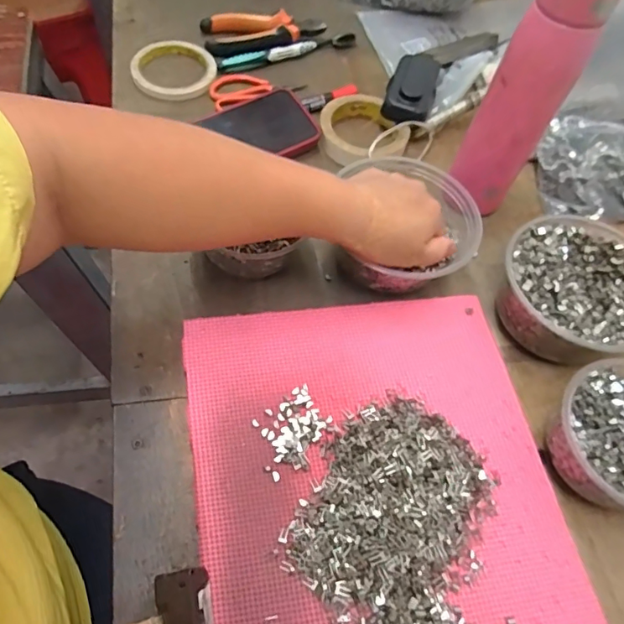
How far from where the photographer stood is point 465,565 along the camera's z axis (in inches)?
13.78

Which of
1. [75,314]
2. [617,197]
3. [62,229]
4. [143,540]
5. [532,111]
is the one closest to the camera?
[62,229]

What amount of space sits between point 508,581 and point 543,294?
22.7 centimetres

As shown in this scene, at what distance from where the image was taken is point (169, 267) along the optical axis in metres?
0.463

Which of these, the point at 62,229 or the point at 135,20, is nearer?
the point at 62,229

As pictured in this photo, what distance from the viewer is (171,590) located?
305 millimetres

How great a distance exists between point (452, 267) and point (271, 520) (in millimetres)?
251

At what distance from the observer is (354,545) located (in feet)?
1.093

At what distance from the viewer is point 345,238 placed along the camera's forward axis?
392 mm

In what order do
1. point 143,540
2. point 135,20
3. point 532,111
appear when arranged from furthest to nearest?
point 135,20 → point 532,111 → point 143,540

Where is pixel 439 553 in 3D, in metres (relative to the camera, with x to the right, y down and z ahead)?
(0.087, 0.165, 0.337)

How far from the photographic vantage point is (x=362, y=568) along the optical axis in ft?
1.078

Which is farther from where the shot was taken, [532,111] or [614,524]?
[532,111]

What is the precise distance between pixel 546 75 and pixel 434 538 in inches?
14.41

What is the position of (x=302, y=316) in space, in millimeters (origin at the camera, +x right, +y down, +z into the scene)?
(-10, 5, 442)

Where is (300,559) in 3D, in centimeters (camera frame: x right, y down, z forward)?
(-0.8, 17.1, 33.4)

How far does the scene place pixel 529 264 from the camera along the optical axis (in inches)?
17.60

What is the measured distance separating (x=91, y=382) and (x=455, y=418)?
766 millimetres

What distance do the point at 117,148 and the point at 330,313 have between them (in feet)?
0.745

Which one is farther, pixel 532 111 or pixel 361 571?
pixel 532 111

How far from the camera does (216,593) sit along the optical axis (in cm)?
31.9

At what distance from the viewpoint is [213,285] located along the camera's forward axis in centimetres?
46.5

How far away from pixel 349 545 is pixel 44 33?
1172 mm
